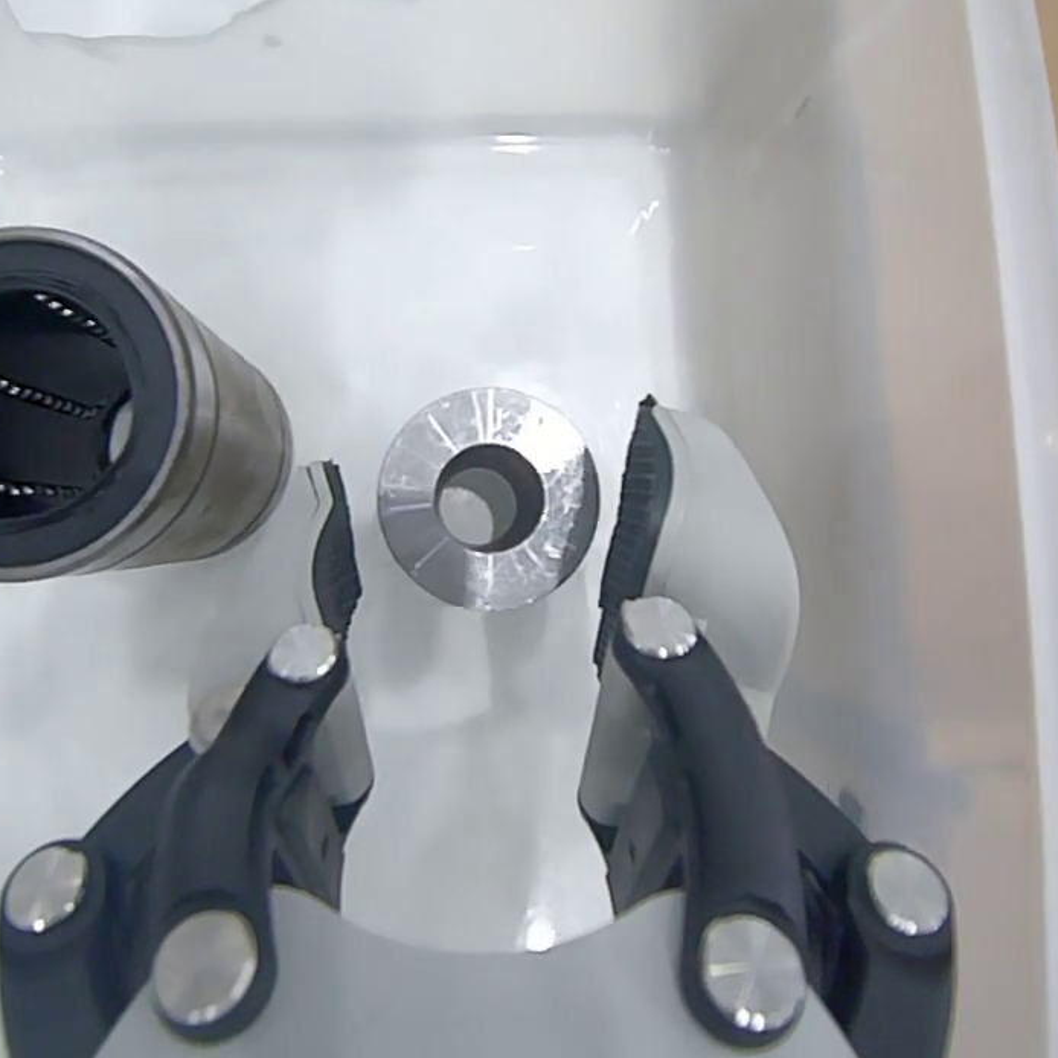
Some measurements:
Q: Set the gripper width for the smaller silver bushing at (485,499): how wide is it? [centimetres]
A: 3.6 centimeters
Q: So how far is the smaller silver bushing at (485,499) from the dark cylindrical bearing at (38,415)? [centimetres]
A: 8.8 centimeters
